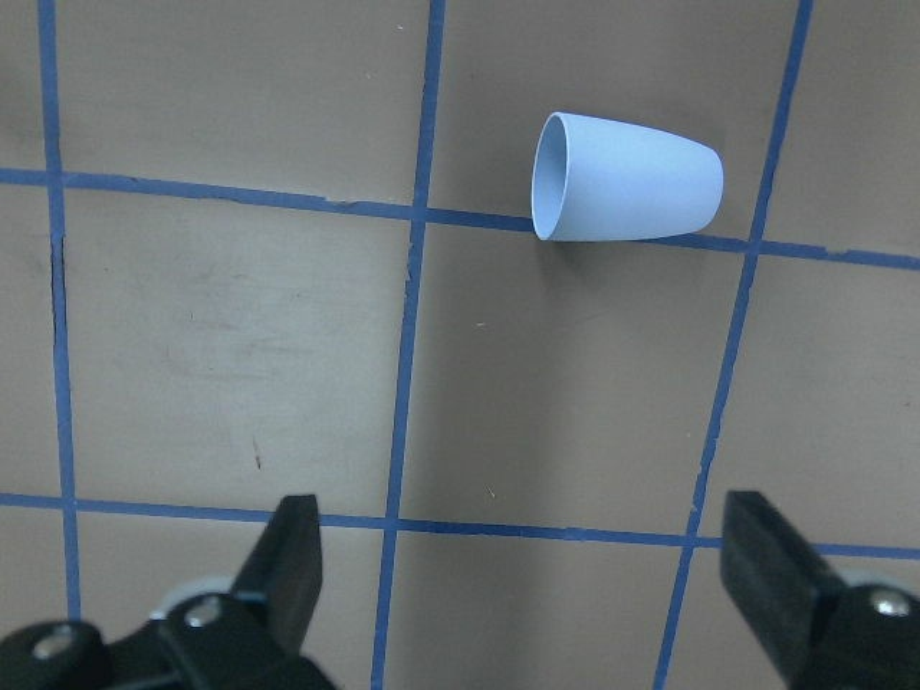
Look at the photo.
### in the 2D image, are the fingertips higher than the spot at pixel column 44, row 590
Yes.

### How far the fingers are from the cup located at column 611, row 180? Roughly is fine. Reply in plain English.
Straight-line range from the fingertips to the cup located at column 611, row 180: 27 cm.

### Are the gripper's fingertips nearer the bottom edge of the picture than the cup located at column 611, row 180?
Yes.

